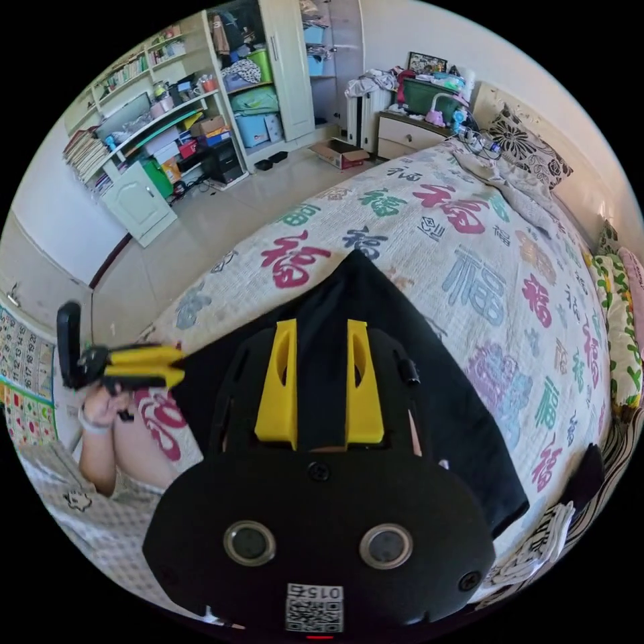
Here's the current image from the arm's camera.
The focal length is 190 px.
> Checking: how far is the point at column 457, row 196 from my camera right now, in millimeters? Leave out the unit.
418
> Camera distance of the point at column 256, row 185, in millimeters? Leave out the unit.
1355
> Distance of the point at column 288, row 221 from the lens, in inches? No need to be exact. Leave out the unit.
16
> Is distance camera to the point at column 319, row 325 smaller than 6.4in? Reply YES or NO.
NO
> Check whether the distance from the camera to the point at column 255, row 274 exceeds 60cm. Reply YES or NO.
NO
